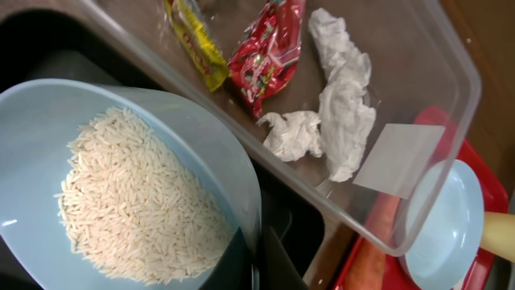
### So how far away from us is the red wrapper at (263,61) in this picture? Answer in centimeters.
23.3

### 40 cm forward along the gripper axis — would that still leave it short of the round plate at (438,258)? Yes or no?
No.

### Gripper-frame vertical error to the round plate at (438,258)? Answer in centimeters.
down: 24.2

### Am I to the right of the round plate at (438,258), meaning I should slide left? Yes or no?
No.

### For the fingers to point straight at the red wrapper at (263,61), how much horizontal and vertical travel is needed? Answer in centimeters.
right: 0.6, up: 3.7

